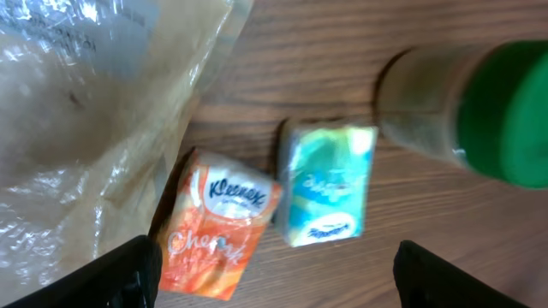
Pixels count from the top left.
- Is it the packet at (229, 196) or the lid at (503, 110) that is farther from the gripper's fingertips?
- the lid
- Judging by the photo, is the green-lidded jar at (463, 102) left of the gripper fingertips or right of them?
- right
- For moving the packet at (229, 196) to the green-lidded jar at (463, 102), state the direction in the image: up or down.
- up
- Is it true that advancing the gripper 10cm would make its fingertips undershoot the green-lidded jar at (463, 102)? Return a boolean.
- false
